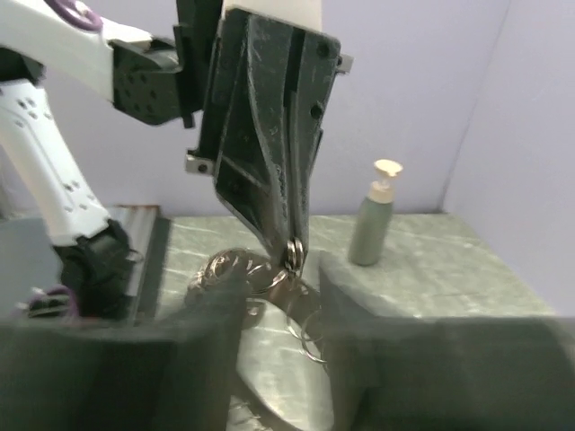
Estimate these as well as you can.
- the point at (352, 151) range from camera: 82.4cm
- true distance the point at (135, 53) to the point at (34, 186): 25.9cm
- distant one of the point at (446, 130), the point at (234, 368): the point at (446, 130)
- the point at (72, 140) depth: 69.4cm
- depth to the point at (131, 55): 28.1cm
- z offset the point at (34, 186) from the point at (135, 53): 14.8cm
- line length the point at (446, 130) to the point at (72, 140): 82.2cm
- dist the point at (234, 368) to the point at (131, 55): 26.9cm
